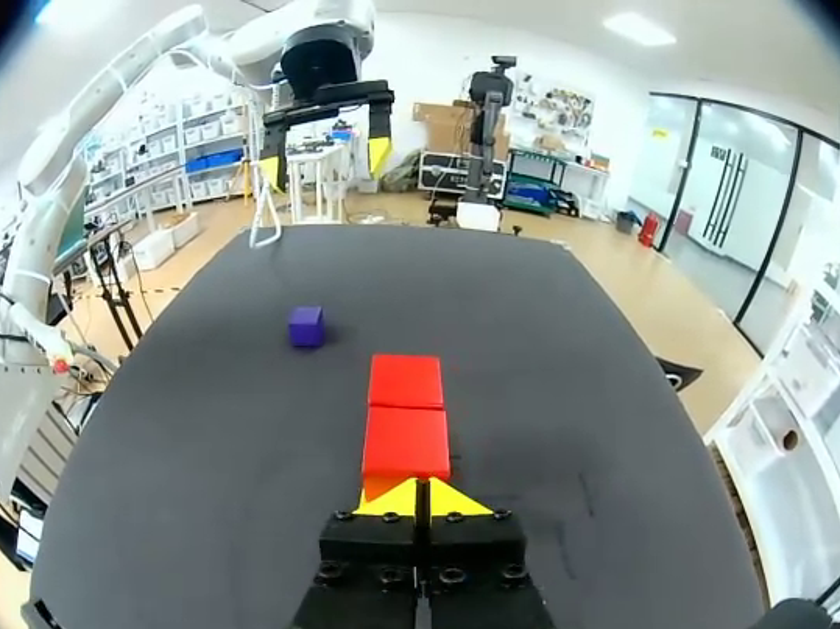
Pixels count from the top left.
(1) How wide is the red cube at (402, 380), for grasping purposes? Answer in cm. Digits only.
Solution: 3.0
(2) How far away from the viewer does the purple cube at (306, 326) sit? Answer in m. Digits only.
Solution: 0.307
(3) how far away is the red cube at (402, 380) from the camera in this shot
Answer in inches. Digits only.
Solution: 5.5
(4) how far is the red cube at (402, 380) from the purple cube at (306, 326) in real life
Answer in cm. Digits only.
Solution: 20.7
